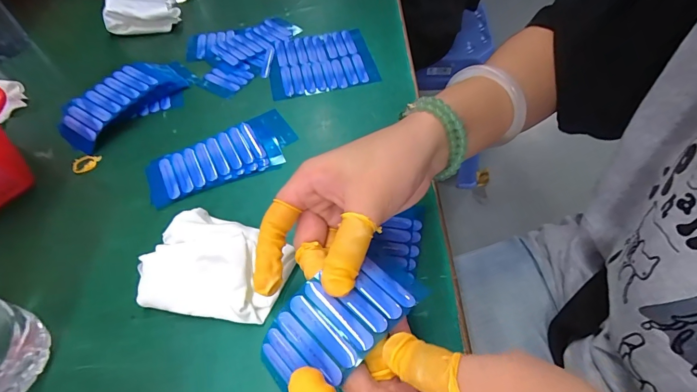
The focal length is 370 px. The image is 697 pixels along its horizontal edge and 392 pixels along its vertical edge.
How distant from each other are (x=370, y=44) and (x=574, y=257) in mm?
336

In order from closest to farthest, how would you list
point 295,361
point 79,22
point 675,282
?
point 295,361 → point 675,282 → point 79,22

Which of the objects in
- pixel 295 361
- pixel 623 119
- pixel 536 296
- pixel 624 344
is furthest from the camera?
pixel 536 296

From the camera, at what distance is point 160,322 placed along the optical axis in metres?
0.268

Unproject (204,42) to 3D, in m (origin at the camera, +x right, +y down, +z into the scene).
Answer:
(-0.185, -0.197, 0.481)

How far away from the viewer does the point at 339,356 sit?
0.643 feet

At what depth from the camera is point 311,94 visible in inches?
15.90

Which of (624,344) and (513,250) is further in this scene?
(513,250)

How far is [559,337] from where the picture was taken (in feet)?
1.246

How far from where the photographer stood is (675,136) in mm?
261

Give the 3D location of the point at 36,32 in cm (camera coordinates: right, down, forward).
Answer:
(-51.1, -26.8, 61.3)

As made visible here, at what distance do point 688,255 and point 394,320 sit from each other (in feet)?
0.608

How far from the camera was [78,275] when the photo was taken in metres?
0.302

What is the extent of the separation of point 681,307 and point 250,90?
41.3 centimetres

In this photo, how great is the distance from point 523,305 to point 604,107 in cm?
21.2

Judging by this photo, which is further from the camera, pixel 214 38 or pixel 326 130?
pixel 214 38

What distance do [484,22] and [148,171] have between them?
954 millimetres

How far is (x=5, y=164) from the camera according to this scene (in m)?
0.312

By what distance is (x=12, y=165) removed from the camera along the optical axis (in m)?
0.319

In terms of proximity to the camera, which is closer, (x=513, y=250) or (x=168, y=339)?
(x=168, y=339)

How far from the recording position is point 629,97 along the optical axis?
0.331m

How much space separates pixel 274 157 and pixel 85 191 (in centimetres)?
17.9

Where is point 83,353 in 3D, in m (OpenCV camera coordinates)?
(-0.186, 0.111, 0.263)
